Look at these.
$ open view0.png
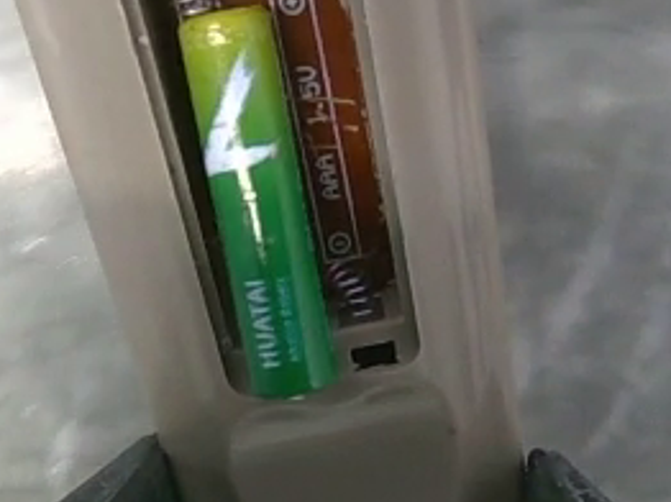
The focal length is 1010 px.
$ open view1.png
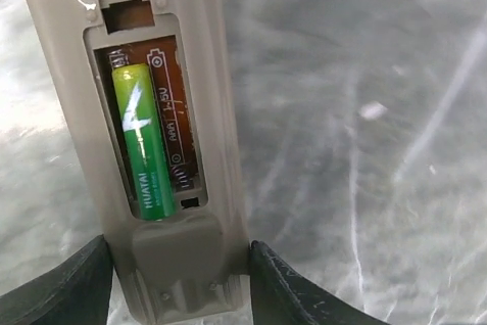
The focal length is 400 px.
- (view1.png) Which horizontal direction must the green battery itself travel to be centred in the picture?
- Right
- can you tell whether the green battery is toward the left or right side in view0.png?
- Left
